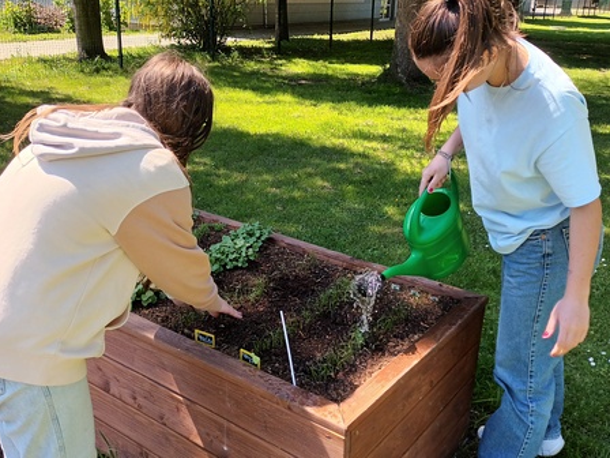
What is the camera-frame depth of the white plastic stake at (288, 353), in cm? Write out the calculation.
Opposite edges: (281, 310), (295, 386)
Physical size across the view ~ 23.5 cm
Size in pixels = sqrt((295 - 281)**2 + (386 - 310)**2) = 77 px
Focal length ~ 640 px
Depth = focal length * physical size / size in pixels = 640 * 23.5 / 77 = 195.3 cm
